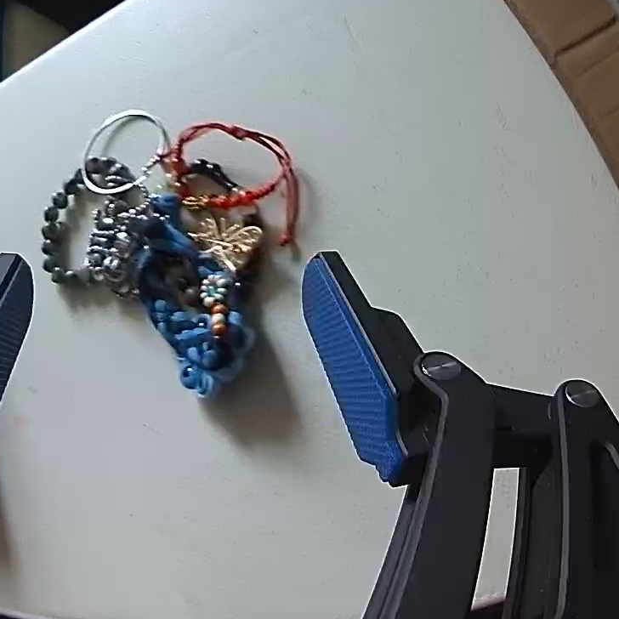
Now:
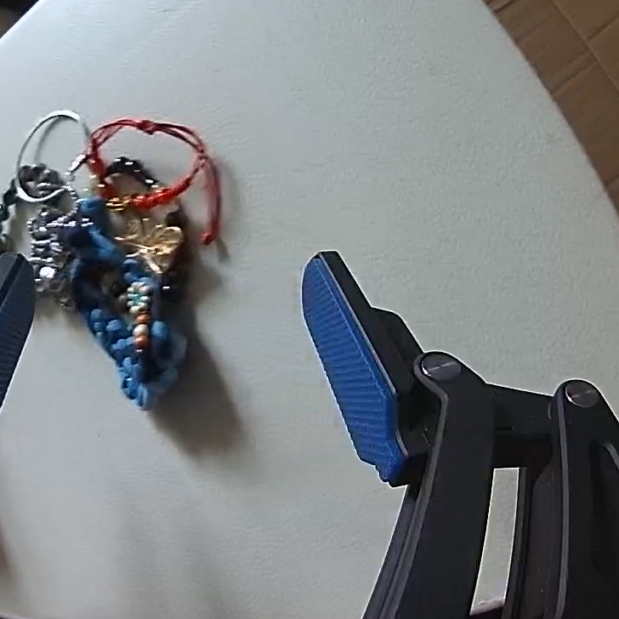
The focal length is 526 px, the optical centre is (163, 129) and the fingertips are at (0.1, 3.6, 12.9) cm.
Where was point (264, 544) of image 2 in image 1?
[306, 534]
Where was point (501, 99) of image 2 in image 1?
[556, 146]
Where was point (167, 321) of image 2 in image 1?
[241, 313]
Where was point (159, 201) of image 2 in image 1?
[240, 202]
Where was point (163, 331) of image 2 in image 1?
[239, 321]
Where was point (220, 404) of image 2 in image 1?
[280, 397]
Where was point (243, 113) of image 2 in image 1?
[327, 132]
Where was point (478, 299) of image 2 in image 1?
[524, 317]
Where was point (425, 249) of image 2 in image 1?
[483, 268]
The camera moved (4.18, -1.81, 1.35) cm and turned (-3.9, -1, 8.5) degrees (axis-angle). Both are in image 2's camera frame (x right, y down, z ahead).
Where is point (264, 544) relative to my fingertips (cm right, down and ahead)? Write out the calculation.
In image 1: (306, 534)
Lens distortion: too large to triangulate
Depth ≈ 14.7 cm
Right of the camera ≈ 3.7 cm
Down from the camera ≈ 15.4 cm
Offset = (right, down, depth) − fingertips = (3.7, 15.4, 14.7) − (0.1, 3.6, 12.9) = (3.6, 11.8, 1.8) cm
Between the fingers? no
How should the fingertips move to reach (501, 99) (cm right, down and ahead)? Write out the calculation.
In image 1: (556, 146)
Lens distortion: too large to triangulate
Depth ≈ 14.3 cm
Right of the camera ≈ 10.8 cm
Down from the camera ≈ -1.0 cm
Offset = (right, down, depth) − fingertips = (10.8, -1.0, 14.3) − (0.1, 3.6, 12.9) = (10.7, -4.6, 1.4) cm
Between the fingers? no
